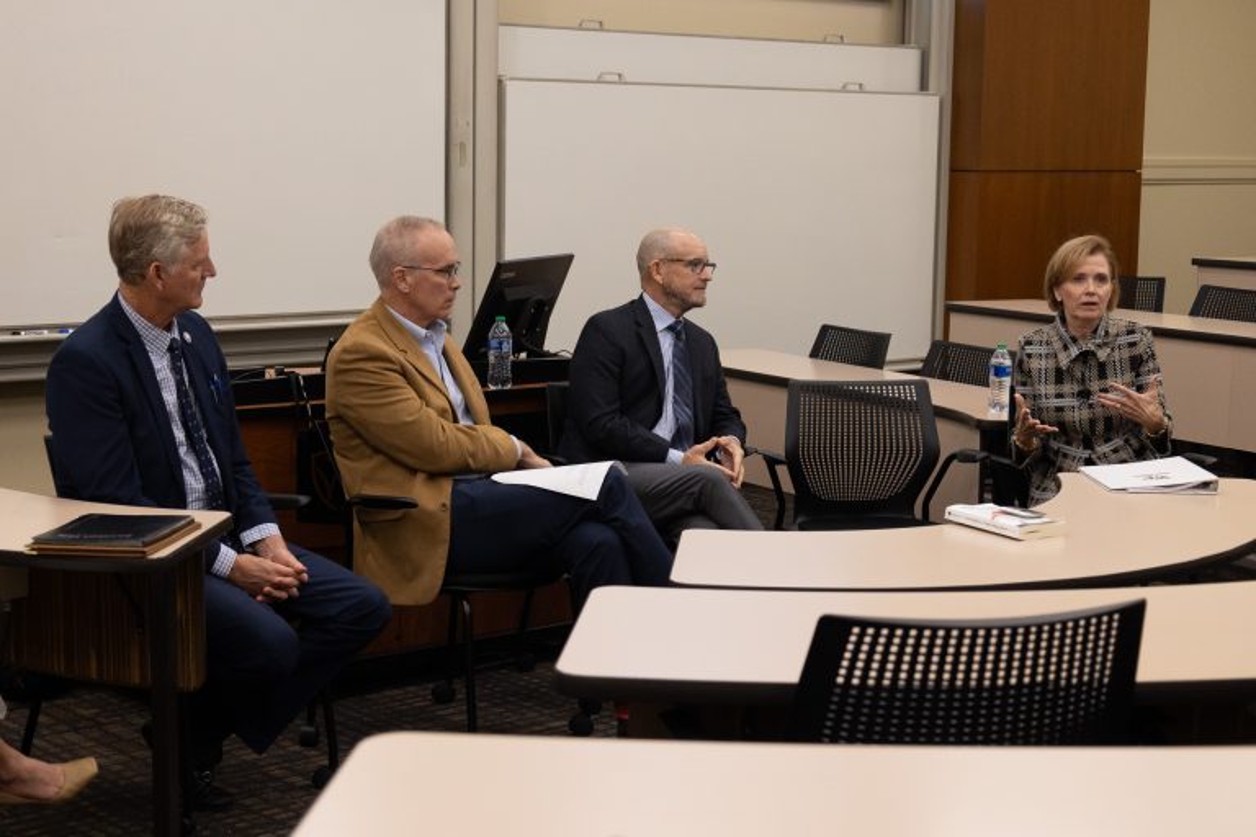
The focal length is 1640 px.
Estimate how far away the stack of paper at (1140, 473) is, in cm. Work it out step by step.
Endpoints: (1089, 479), (1210, 471)
Actual size ~ 31.2 cm
Apparent size = sqrt((1210 - 1089)**2 + (479 - 471)**2) = 121 px
Depth = focal length * actual size / apparent size = 1640 * 31.2 / 121 = 422.9 cm
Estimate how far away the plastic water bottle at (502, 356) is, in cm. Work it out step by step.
Endpoints: (500, 315), (500, 389)
Actual size ~ 22.2 cm
Apparent size = 389 - 315 = 74 px
Depth = focal length * actual size / apparent size = 1640 * 22.2 / 74 = 492.0 cm
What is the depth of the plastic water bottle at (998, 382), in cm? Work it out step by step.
Endpoints: (1002, 344), (999, 420)
Actual size ~ 24.5 cm
Apparent size = sqrt((1002 - 999)**2 + (420 - 344)**2) = 76 px
Depth = focal length * actual size / apparent size = 1640 * 24.5 / 76 = 528.7 cm
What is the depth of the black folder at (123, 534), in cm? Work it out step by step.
Endpoints: (31, 537), (183, 537)
Actual size ~ 29.1 cm
Apparent size = 183 - 31 = 152 px
Depth = focal length * actual size / apparent size = 1640 * 29.1 / 152 = 314.0 cm
